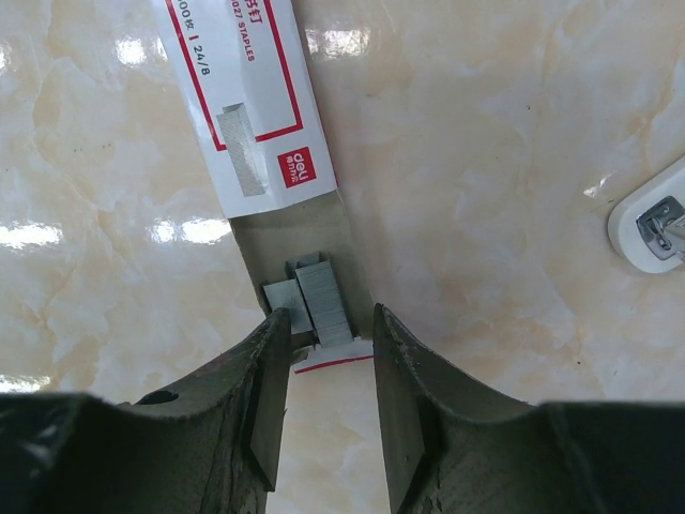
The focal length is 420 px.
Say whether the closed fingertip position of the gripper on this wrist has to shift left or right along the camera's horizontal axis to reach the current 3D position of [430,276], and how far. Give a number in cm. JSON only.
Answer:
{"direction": "right", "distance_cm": 3.6}

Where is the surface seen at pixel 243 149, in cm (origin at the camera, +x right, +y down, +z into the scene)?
(-2.9, -3.3, 12.5)

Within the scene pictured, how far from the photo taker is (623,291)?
155mm

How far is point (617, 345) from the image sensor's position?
0.537 feet

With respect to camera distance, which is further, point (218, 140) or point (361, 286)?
point (361, 286)

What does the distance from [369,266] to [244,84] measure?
7.4 cm

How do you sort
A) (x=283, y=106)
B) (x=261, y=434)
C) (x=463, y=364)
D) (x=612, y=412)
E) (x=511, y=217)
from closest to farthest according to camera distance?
(x=612, y=412) → (x=261, y=434) → (x=283, y=106) → (x=511, y=217) → (x=463, y=364)

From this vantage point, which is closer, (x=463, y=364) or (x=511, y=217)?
(x=511, y=217)

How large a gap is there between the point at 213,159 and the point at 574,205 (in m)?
0.121

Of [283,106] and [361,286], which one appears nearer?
[283,106]

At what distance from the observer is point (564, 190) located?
14.2cm

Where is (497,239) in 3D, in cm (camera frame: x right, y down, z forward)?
(5.5, -0.8, 14.9)

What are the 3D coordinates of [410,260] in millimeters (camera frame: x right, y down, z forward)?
(25, 0, 153)

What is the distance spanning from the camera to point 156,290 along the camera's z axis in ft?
0.523

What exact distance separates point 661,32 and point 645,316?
0.322 ft

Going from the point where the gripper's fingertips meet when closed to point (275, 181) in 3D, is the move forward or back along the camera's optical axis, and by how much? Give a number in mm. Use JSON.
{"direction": "back", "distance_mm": 20}

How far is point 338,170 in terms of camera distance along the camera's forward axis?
142 millimetres

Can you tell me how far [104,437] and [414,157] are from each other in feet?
0.407

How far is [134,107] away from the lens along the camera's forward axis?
0.446 feet

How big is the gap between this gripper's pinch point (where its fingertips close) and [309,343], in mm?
17

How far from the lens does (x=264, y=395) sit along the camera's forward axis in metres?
0.092

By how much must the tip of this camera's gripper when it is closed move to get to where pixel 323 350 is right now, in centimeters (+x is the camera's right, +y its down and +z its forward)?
(-0.3, 1.4, 1.0)

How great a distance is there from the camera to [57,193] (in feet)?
0.481

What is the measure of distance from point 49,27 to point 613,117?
17.9cm

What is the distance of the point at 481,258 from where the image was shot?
15.2cm

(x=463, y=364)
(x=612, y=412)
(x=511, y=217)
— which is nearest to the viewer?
(x=612, y=412)

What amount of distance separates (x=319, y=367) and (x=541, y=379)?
0.297 feet
